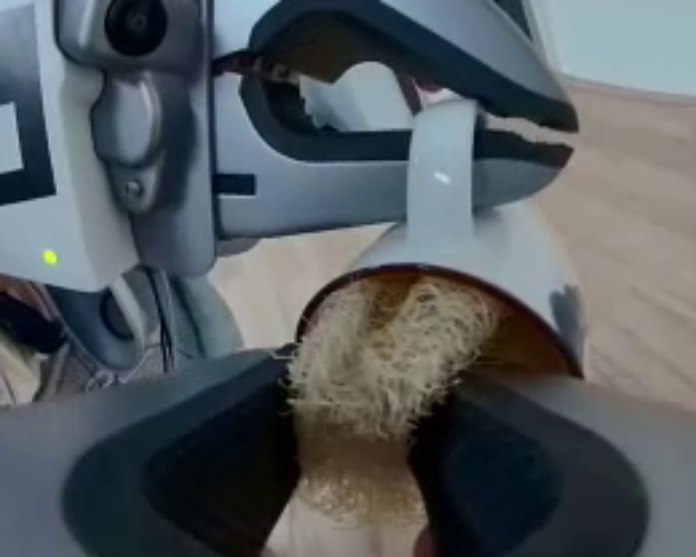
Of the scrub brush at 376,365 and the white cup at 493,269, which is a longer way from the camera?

The white cup is farther.

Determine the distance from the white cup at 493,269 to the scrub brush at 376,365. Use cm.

Approximately 4.4 centimetres.

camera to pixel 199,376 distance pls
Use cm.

Close to 7.6 centimetres.

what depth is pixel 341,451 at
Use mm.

That's 83 millimetres.

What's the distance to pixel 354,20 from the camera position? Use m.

Somewhere near 0.102 metres.

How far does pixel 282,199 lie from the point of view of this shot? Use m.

Pixel 282,199 sits about 0.121 metres away.

